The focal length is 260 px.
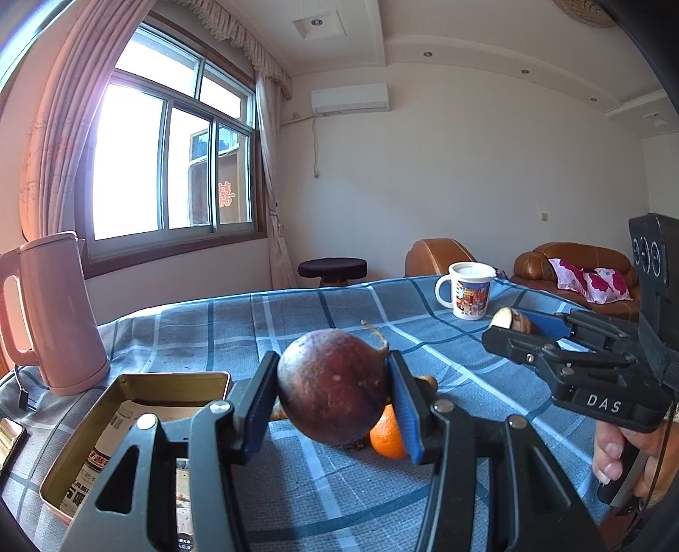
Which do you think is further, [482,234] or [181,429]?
[482,234]

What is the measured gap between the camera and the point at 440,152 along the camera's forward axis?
2.154 m

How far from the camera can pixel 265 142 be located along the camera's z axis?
2.051m

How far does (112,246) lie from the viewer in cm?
89.0

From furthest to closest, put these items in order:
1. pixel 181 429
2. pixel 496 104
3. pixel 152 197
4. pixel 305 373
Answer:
pixel 496 104, pixel 152 197, pixel 305 373, pixel 181 429

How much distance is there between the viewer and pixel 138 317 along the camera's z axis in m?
0.382

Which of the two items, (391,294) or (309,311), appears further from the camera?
(391,294)

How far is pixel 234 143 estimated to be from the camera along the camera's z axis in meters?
1.942

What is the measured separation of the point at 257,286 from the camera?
7.528 feet

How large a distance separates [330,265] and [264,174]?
1.093 metres

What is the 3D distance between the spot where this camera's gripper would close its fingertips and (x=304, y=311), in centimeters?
33.4

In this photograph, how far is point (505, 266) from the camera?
228.1cm

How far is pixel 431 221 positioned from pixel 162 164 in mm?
2311

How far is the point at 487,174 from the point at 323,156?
5.580ft

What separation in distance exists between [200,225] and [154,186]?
1.583 ft

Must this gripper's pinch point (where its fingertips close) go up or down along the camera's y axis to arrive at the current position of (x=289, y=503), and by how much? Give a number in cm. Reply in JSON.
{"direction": "down", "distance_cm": 12.0}

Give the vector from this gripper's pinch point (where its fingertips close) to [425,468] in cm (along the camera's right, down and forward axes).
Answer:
(7.6, 10.9, 3.3)

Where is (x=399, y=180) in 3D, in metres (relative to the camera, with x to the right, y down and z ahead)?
(0.658, -1.075, 2.322)

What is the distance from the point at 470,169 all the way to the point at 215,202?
7.744ft

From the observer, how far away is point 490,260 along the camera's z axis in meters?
2.310

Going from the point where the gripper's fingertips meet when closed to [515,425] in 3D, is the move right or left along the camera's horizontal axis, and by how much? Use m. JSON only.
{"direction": "right", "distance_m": 0.059}

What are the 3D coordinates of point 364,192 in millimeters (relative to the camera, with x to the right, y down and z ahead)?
(324, -966, 2422)

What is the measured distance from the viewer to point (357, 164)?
236.3 centimetres

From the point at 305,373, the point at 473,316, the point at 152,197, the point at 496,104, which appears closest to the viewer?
the point at 305,373

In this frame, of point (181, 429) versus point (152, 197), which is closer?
point (181, 429)

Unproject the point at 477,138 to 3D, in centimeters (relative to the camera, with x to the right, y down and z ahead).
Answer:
(149.3, -156.5, 202.0)

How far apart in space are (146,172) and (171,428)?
1593 mm
